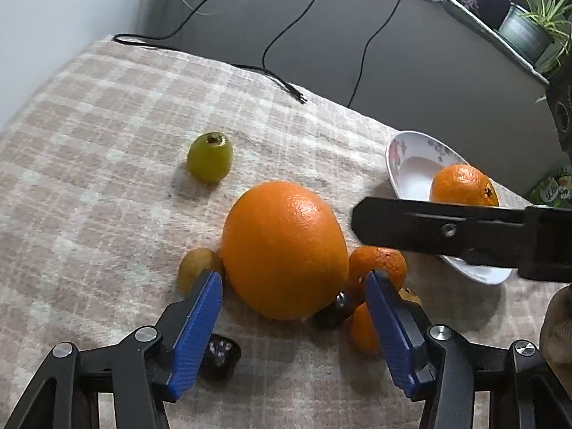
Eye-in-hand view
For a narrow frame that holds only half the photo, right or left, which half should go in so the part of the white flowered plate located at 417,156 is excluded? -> left
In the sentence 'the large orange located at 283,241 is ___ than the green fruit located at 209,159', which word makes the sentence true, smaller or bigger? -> bigger
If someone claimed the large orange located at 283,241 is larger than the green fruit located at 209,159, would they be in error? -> no
